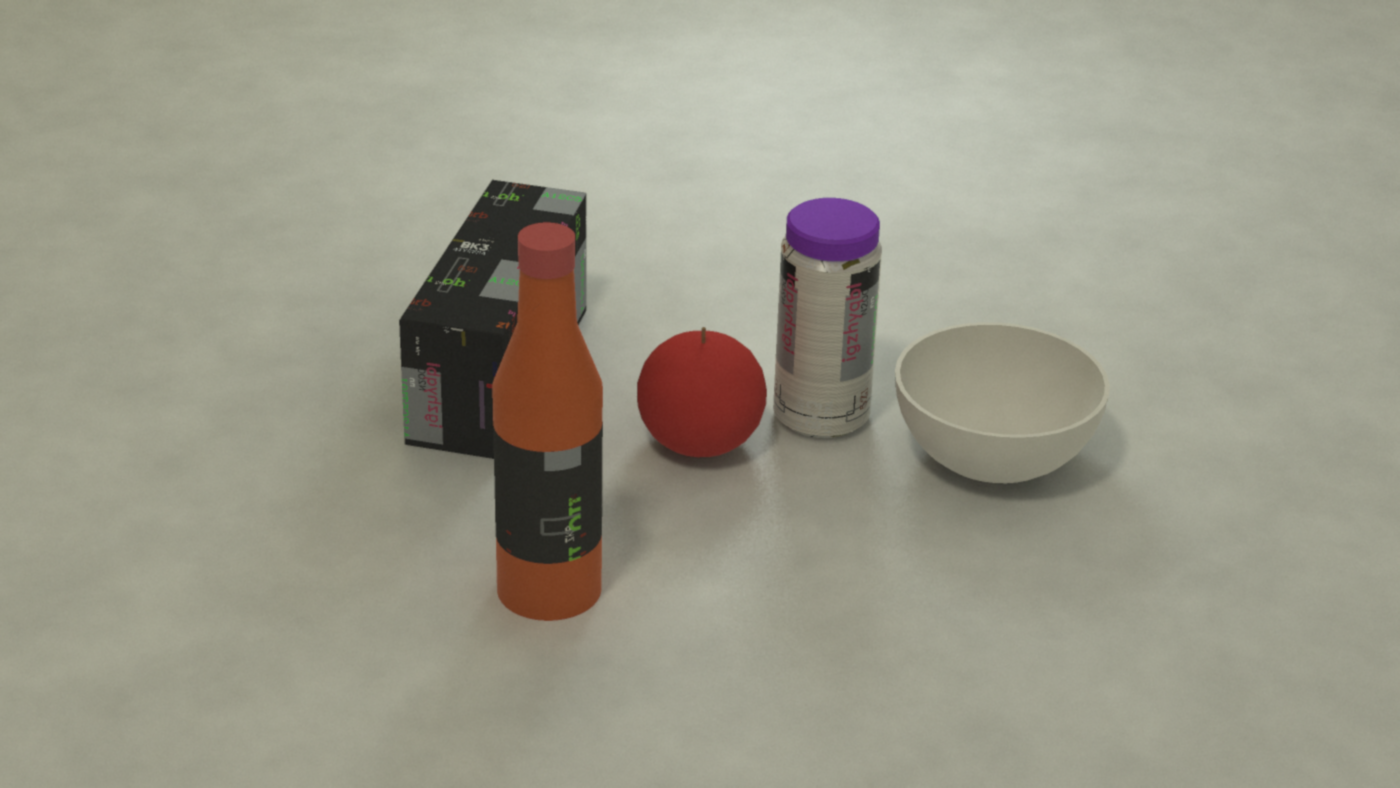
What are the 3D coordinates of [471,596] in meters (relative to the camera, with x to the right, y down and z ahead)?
(-0.130, 0.115, 1.462)

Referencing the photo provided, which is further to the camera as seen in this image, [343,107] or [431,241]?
[343,107]

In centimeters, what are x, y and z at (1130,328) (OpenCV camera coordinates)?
(29.0, -4.4, 172.9)

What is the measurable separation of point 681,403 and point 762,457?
7.6 cm

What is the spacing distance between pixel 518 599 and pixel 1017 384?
374 millimetres

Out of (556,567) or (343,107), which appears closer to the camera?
(556,567)

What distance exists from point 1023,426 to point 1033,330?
61mm

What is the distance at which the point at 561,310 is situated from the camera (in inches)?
53.32

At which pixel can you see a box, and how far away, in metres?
(475, 316), 1.543 metres

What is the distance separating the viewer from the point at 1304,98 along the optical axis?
2031 millimetres

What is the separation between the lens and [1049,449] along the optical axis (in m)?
1.521

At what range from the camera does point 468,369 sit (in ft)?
5.073

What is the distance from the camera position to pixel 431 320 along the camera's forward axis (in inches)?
60.56

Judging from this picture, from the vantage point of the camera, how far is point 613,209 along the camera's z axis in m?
1.849

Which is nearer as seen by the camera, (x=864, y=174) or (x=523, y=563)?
(x=523, y=563)

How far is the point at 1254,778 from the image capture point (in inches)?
53.07

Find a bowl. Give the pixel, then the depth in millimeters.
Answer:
(1000, 399), 1625 millimeters

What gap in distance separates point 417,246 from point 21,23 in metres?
0.498

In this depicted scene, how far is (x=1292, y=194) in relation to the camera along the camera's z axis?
189.5cm
